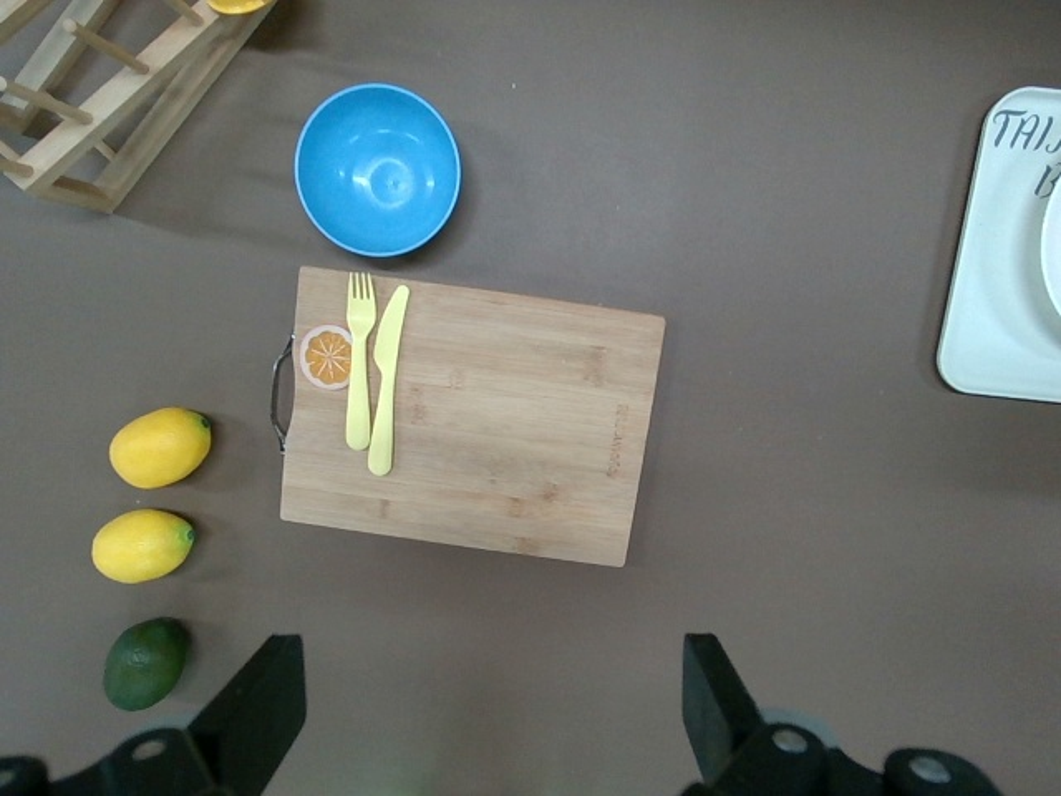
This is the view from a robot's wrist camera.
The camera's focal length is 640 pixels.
Operator: What's the depth of the cutting board at <483, 417> in this frame (cm)?
Robot: The distance from the camera to the cutting board at <483, 417> comes out to 58.2 cm.
Operator: Quick check: width of the cutting board at <483, 417> (cm)?
Robot: Edge to edge, the cutting board at <483, 417> spans 23.6 cm.
Operator: Could you tell me how long the cutting board at <483, 417> is in the real world (cm)?
Robot: In the real world, the longest dimension of the cutting board at <483, 417> is about 34.4 cm.
